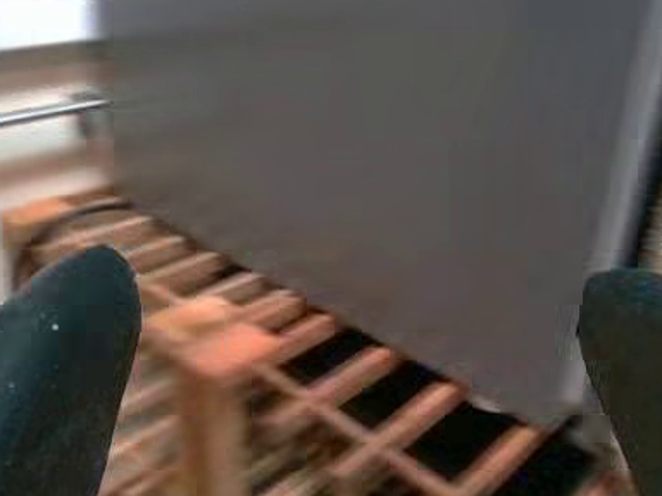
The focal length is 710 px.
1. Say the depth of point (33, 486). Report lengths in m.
about 0.065 m
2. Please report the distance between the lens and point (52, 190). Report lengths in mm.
about 613 mm
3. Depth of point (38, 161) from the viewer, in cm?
about 59.3 cm
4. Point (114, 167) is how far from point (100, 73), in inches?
about 3.2 in
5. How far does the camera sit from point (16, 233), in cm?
about 56.5 cm
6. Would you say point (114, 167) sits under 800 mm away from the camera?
yes
